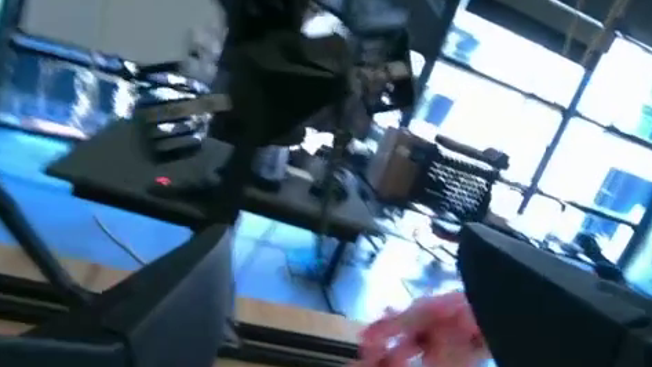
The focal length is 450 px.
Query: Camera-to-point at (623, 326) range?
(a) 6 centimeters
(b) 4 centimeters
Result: a
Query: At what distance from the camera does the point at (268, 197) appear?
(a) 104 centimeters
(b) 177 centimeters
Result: a
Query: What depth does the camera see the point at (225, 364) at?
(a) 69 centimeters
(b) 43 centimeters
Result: a
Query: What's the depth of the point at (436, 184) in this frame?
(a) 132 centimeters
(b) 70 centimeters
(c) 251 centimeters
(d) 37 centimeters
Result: c
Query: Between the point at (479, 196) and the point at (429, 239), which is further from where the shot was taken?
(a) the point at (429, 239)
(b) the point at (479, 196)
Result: a
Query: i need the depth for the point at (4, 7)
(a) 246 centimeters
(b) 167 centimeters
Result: a
